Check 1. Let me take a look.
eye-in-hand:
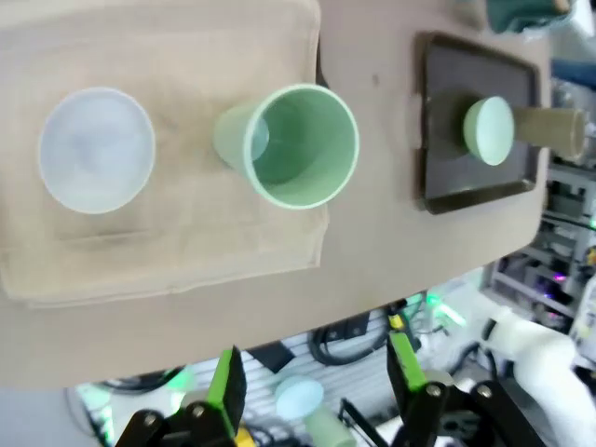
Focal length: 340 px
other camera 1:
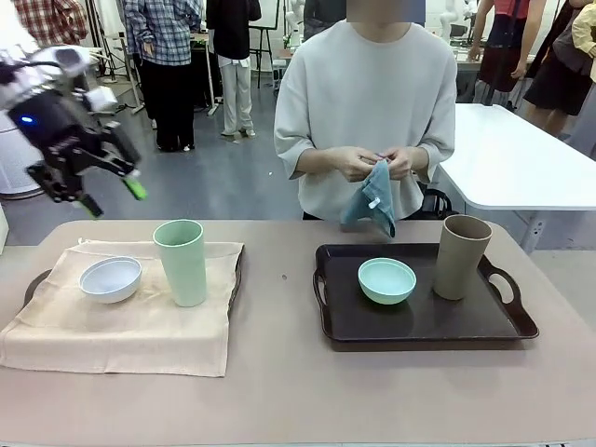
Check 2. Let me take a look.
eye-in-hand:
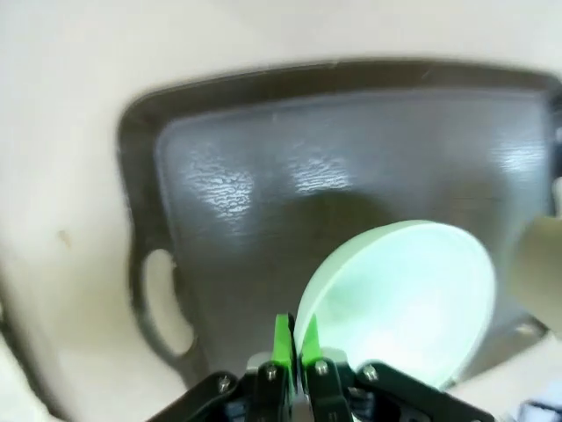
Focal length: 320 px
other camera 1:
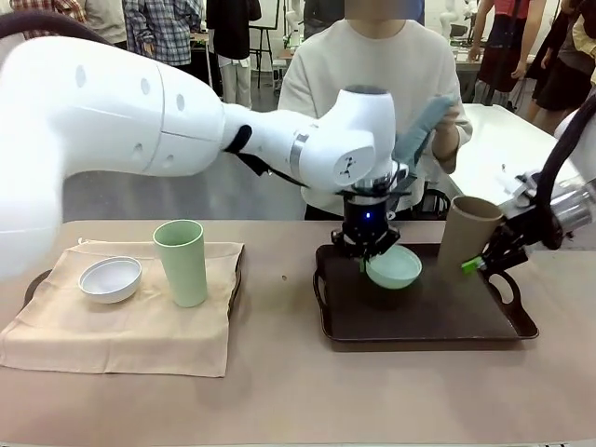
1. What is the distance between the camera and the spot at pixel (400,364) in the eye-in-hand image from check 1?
0.114 meters
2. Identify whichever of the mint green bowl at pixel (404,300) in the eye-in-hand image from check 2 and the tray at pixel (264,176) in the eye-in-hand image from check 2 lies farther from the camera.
the tray
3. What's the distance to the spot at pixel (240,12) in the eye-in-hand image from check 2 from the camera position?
0.181 meters
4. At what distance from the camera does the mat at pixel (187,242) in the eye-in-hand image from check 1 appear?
0.376 meters
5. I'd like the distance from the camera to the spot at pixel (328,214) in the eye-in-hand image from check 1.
0.479 meters
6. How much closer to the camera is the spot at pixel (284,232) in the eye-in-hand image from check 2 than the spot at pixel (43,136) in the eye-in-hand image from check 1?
0.036 meters
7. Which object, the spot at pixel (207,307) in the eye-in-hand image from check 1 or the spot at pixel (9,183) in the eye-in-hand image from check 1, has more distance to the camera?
the spot at pixel (207,307) in the eye-in-hand image from check 1
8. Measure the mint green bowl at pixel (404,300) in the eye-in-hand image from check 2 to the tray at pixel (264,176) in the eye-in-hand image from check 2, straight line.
0.117 meters
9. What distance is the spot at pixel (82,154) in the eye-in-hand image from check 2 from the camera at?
0.184 meters
